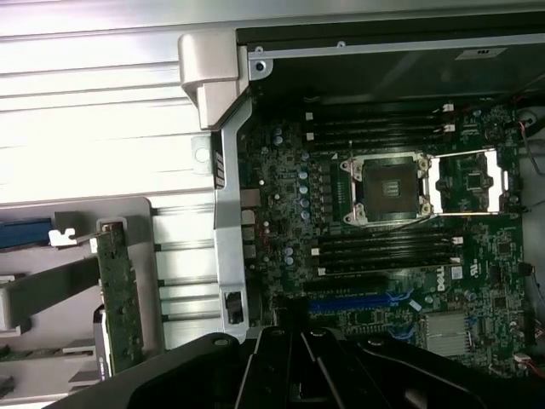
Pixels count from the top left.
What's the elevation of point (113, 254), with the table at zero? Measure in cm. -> Point (113, 254) is 6.2 centimeters above the table.
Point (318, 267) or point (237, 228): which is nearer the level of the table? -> The one that's lower is point (318, 267).
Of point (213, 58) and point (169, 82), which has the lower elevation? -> The one that's lower is point (169, 82).
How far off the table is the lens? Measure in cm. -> The lens's height over the table is 36.7 centimeters.
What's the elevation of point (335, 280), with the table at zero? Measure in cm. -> Point (335, 280) is 1.6 centimeters above the table.
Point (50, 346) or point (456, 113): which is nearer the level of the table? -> Of point (50, 346) and point (456, 113), point (50, 346) is lower.
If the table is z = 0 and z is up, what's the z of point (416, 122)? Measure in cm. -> Relative to the table, the height of point (416, 122) is 1.8 centimeters.
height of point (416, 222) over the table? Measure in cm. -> Point (416, 222) is 1.8 centimeters above the table.
